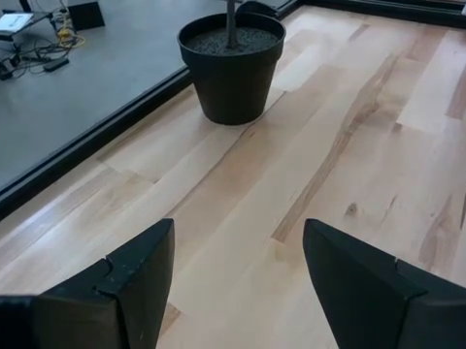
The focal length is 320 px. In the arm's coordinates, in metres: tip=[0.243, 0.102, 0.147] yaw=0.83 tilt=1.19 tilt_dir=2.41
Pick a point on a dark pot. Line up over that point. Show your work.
Dark pot: at (231, 67)
Spot straight below the gripper: below the picture
Error right in the picture ≈ 0.008 m
Error up in the picture ≈ 0.243 m
Picture right, in the arm's axes = (cos(yaw), sin(yaw)) = (cos(0.83), sin(0.83)) = (0.675, 0.738)
Picture up, in the arm's axes = (-sin(yaw), cos(yaw)) = (-0.738, 0.675)
Move = error right × picture right + error up × picture up = 0.008 × (0.675, 0.738) + 0.243 × (-0.738, 0.675) = (-0.174, 0.170) m
Goal = tip + move = (0.243, 0.102) + (-0.174, 0.170) = (0.069, 0.272) m
Distance to move = √((-0.174)² + 0.170²) = 0.243 m
Lined up before the move (within 0.02 m)? 0.243 ≥ 0.02, so no
